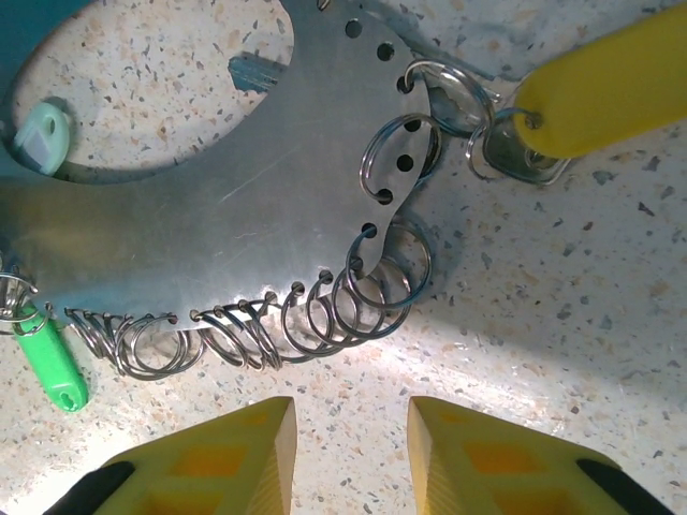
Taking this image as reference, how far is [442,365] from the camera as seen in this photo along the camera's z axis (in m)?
0.120

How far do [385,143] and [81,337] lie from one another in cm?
14.2

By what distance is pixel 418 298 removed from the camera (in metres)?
0.117

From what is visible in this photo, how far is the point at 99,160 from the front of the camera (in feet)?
0.466

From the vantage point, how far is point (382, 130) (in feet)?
0.352

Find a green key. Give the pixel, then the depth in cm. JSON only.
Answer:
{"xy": [52, 365], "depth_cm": 16.9}

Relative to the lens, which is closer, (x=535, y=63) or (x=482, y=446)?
(x=482, y=446)

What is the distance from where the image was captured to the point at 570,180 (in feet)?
0.323

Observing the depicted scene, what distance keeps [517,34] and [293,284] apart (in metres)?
0.087

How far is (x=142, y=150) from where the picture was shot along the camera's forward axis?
0.136 m

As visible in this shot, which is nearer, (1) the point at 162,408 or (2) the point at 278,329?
(2) the point at 278,329

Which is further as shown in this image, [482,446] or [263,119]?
[263,119]

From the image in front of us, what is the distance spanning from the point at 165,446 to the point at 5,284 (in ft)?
0.456

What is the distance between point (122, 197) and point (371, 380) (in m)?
0.101

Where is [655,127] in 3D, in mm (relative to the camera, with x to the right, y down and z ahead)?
(65, -28, 88)

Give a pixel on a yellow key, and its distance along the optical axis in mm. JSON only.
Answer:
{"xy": [601, 81], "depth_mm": 87}

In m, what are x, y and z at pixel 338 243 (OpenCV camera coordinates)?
(-0.002, -0.005, 0.120)

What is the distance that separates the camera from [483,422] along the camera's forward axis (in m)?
0.076

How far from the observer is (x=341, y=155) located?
0.115 meters
